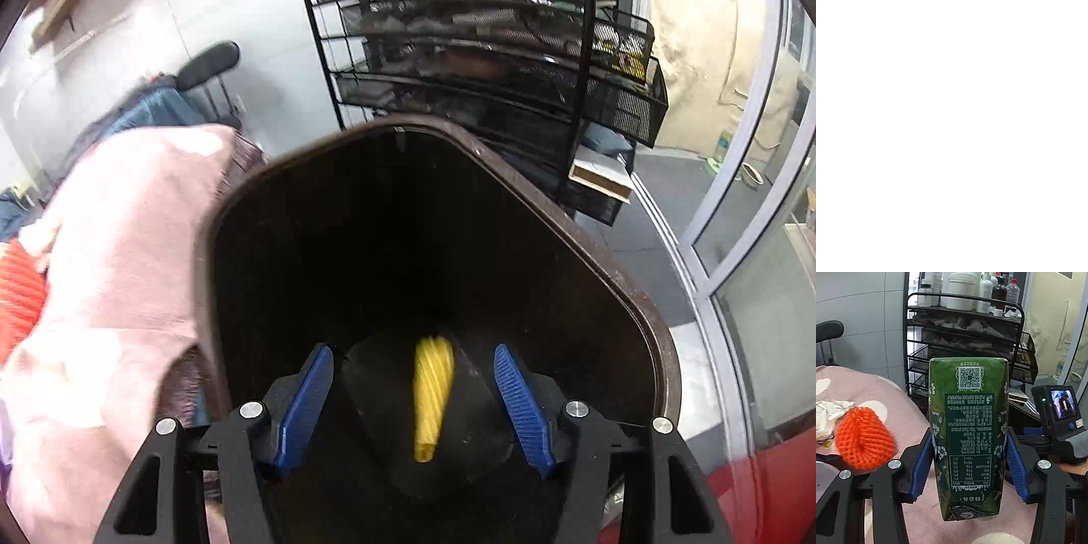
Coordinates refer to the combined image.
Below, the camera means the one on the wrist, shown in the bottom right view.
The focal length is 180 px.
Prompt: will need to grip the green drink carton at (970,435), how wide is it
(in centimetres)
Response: about 4.4 centimetres

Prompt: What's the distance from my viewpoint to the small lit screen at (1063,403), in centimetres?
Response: about 23.4 centimetres

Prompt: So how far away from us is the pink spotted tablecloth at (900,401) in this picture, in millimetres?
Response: about 325 millimetres

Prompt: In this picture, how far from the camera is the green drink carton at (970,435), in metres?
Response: about 0.095 metres

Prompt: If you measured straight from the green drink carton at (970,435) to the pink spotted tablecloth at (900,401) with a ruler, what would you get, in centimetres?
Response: about 26.7 centimetres

